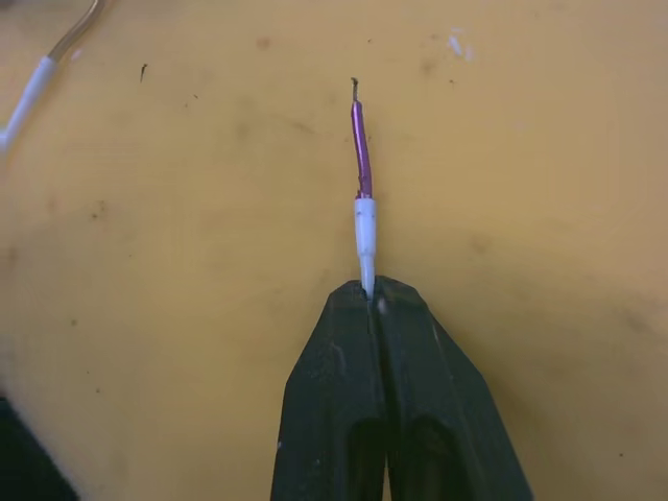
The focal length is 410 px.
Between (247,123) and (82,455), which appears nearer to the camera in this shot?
(82,455)

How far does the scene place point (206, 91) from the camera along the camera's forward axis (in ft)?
0.425

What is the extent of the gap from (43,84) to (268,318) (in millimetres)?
117

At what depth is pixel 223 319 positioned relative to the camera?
10.5 cm

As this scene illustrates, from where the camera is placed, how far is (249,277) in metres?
0.108

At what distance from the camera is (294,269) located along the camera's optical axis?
0.107 m

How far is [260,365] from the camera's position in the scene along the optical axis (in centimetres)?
10.0

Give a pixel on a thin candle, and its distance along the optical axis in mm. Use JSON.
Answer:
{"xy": [361, 156], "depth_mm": 109}

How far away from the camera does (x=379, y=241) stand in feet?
0.346

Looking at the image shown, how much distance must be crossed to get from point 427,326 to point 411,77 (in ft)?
0.256

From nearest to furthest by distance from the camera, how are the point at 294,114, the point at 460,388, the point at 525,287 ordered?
the point at 460,388 → the point at 525,287 → the point at 294,114

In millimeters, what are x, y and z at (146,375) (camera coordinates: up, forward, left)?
(-32, 103, 48)

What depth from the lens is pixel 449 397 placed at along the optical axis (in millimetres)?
63

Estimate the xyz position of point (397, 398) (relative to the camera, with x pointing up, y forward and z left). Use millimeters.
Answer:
(-24, 64, -10)

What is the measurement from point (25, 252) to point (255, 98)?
0.083 meters

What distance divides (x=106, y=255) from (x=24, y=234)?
1.19 inches

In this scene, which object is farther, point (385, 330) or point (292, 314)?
point (292, 314)

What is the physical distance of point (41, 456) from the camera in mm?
102
